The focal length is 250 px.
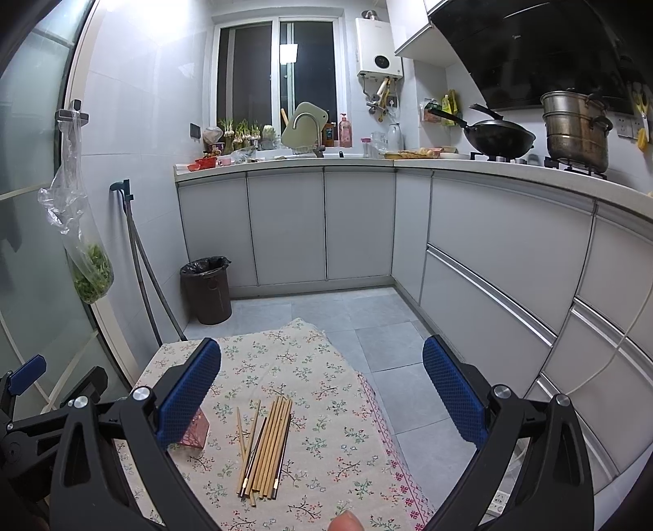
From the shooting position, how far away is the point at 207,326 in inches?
48.17

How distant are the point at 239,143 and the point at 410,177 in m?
1.255

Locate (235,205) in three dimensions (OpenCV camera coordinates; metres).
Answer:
(-0.460, -0.344, 1.259)

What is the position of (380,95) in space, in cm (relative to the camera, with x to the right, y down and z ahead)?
(43.7, -129.4, 149.9)

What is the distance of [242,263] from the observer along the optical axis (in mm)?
1391

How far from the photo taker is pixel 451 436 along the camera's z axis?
592 mm

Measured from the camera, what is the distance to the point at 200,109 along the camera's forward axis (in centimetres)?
140.1

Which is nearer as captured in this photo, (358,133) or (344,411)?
(344,411)

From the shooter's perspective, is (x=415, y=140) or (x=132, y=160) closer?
(x=132, y=160)

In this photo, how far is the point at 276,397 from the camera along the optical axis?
1.690 feet

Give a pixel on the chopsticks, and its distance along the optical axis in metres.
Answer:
(267, 443), 0.396 metres

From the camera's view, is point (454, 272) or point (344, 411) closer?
point (344, 411)

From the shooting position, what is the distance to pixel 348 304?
1.405 metres

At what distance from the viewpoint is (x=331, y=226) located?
1373 mm

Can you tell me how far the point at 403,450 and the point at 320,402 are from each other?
0.364 metres

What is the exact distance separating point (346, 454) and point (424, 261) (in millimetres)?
926

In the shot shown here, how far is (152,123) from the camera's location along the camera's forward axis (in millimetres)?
814

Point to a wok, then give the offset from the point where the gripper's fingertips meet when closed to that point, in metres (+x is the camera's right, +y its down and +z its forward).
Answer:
(498, 140), offset (0.707, -0.555, 0.593)

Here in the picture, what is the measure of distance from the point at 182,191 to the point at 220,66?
1.285 m

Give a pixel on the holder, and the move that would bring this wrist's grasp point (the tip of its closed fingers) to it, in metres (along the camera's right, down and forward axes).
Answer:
(195, 433), offset (-0.243, 0.275, 0.232)
